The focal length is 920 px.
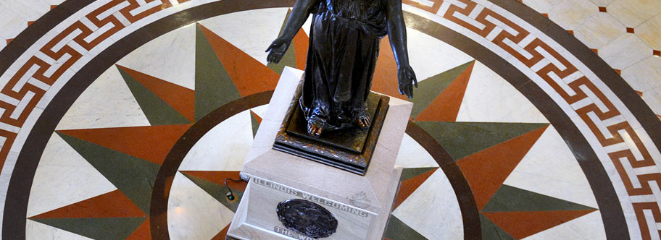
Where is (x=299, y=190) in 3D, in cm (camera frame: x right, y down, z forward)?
(-21, 47, 616)

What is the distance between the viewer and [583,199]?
25.3ft

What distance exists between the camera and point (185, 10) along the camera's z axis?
8539 mm

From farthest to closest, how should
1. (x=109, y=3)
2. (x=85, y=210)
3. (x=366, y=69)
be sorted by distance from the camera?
1. (x=109, y=3)
2. (x=85, y=210)
3. (x=366, y=69)

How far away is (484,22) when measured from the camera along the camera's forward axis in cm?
881

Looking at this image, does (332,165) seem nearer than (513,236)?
Yes

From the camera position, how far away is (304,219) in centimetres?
666

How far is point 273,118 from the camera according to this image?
248 inches

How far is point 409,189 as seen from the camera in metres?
7.63

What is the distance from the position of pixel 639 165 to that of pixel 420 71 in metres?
1.93

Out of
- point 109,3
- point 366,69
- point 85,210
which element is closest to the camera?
point 366,69

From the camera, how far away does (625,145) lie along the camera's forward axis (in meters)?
8.07

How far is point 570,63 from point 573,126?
0.70m

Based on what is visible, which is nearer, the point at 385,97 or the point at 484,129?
the point at 385,97

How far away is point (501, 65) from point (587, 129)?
0.92 meters

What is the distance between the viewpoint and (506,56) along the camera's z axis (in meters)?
8.58

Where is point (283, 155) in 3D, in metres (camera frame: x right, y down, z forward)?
(-0.31, 0.24, 6.10)

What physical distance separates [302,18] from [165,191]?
2.60 meters

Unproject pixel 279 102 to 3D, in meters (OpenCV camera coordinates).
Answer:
(-0.36, -0.12, 6.42)

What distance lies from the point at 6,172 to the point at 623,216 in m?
4.91

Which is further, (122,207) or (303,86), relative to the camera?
(122,207)

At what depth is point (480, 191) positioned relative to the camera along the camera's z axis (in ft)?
25.1

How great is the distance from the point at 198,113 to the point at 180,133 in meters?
0.26
